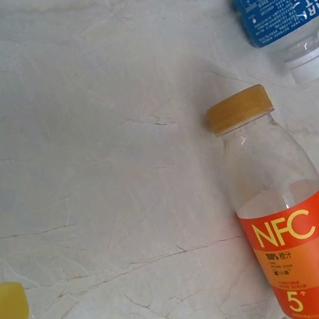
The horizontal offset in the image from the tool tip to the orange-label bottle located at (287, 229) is 6.5 centimetres to the right.
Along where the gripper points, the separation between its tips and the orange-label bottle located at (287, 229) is 8.2 centimetres.
